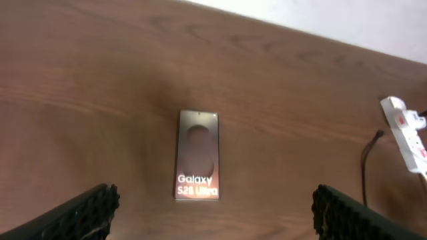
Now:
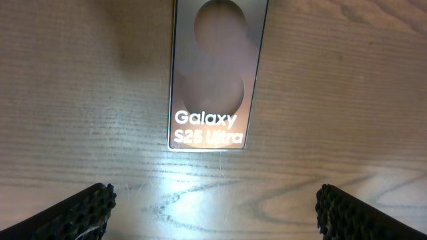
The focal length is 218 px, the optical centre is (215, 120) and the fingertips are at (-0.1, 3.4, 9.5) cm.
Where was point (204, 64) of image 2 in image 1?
[192, 151]
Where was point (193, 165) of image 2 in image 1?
[189, 217]
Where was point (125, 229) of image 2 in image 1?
out of view
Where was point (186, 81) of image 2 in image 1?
[183, 159]
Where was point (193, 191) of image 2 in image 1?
[191, 238]
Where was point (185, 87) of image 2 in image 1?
[183, 162]
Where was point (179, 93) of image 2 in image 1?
[180, 165]
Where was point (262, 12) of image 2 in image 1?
[216, 129]
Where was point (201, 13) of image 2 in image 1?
[189, 130]
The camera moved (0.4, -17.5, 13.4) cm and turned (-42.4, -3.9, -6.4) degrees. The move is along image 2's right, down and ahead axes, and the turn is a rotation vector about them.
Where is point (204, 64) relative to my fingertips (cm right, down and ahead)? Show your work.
In image 1: (192, 151)
Lens distortion: small
Without the rotation = (192, 151) rotated by (42.4, 3.9, 6.4) degrees = (211, -31)
Shift in y = -31 - 64 = -95 px
Pixels from centre = -31 - 120 = -151 px
Depth = (focal length × move down - pixels from centre × move ahead) / shift = (218 × (-17.5) - (-151) × 13.4) / (-95) = (-3815 - (-2023.4)) / (-95) = -1791.6 / (-95) = 18.9 cm
Right of the camera = (x - centre x) × depth / focal length = (204 - 215) × 18.9 / 218 = -1.0 cm
Down from the camera = (y - centre y) × depth / focal length = (64 - 120) × 18.9 / 218 = -4.9 cm
From the fingertips = (right, down, depth) - fingertips = (-1.0, -4.9, 18.9) - (-0.1, 3.4, 9.5) = (-0.9, -8.3, 9.4) cm
Is that point where the fingertips would close? no
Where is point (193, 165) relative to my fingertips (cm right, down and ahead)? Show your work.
In image 1: (189, 217)
Lens distortion: small
Without the rotation = (189, 217) rotated by (42.4, 3.9, 6.4) degrees = (204, 45)
Shift in y = 45 - 165 = -120 px
Pixels from centre = 45 - 120 = -75 px
Depth = (focal length × move down - pixels from centre × move ahead) / shift = (218 × (-17.5) - (-75) × 13.4) / (-120) = (-3815 - (-1005)) / (-120) = -2810 / (-120) = 23.4 cm
Right of the camera = (x - centre x) × depth / focal length = (193 - 215) × 23.4 / 218 = -2.4 cm
Down from the camera = (y - centre y) × depth / focal length = (165 - 120) × 23.4 / 218 = 4.8 cm
From the fingertips = (right, down, depth) - fingertips = (-2.4, 4.8, 23.4) - (-0.1, 3.4, 9.5) = (-2.3, 1.4, 13.9) cm
Is that point where the fingertips would close? no
